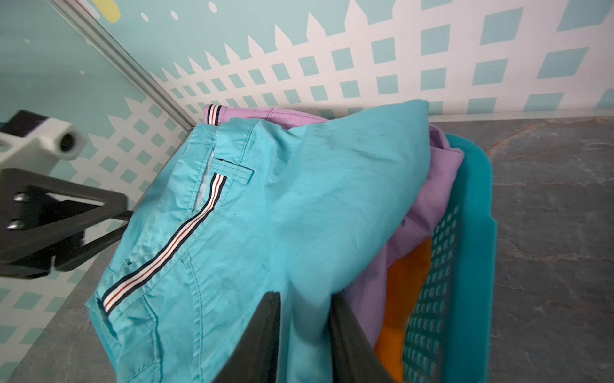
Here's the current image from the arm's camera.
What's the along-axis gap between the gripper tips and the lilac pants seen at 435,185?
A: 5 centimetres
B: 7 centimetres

B

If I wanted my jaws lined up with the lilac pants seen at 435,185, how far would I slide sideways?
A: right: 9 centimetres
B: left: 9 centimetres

A

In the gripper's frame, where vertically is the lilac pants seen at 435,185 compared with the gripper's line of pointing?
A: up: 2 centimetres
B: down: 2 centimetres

A

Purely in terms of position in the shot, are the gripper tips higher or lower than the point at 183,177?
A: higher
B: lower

B

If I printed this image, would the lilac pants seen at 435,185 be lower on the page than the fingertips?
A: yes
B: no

B

